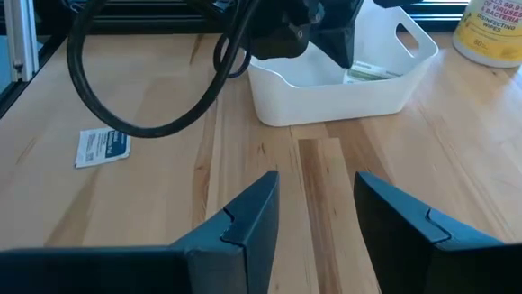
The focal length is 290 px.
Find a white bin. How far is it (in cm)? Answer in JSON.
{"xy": [302, 96], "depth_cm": 29.1}
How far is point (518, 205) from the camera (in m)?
0.270
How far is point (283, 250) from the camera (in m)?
0.233
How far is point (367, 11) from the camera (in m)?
0.390
